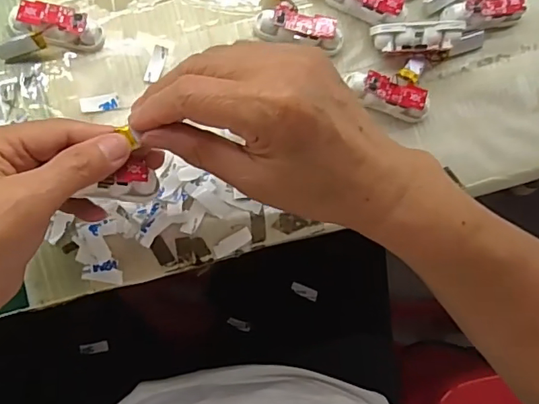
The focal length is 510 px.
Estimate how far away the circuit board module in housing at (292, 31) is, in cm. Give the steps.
Edge pixels: (256, 19), (342, 37)
Real size ≈ 6.1 cm
Size in the image = sqrt((342 - 256)^2 + (37 - 19)^2) = 88 px
Distance from the camera = focal length * real size / size in the image = 510 * 6.1 / 88 = 35.4 cm
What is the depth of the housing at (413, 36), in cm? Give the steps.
Edge pixels: (370, 37), (468, 35)
Real size ≈ 6.9 cm
Size in the image = sqrt((468 - 370)^2 + (37 - 35)^2) = 98 px
Distance from the camera = focal length * real size / size in the image = 510 * 6.9 / 98 = 35.9 cm
